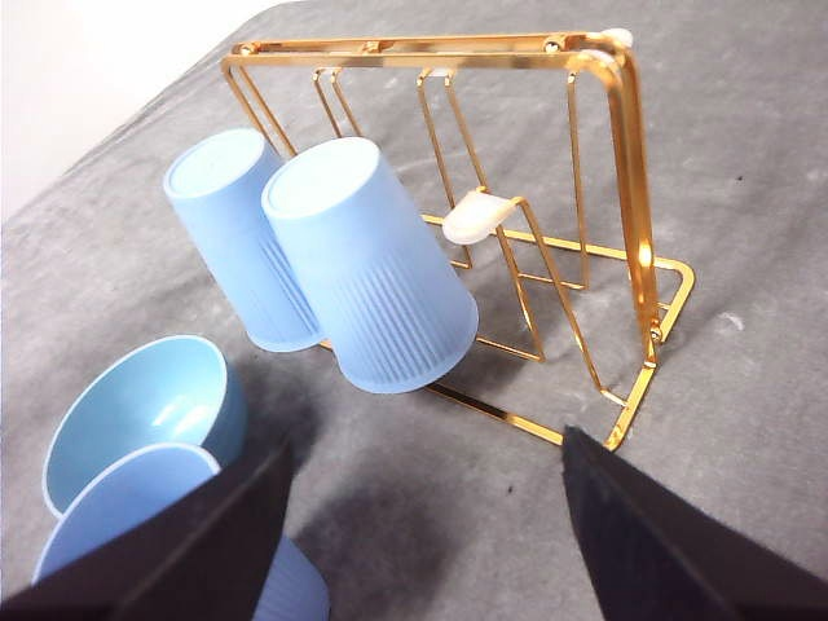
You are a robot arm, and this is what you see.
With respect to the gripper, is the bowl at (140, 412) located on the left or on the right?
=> left
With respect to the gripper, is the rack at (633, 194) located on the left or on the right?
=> right
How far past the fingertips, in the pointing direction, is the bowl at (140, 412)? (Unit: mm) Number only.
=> 223
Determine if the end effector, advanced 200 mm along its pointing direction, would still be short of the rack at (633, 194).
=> No.
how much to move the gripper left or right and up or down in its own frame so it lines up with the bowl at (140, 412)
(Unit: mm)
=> left by 183, then down by 126
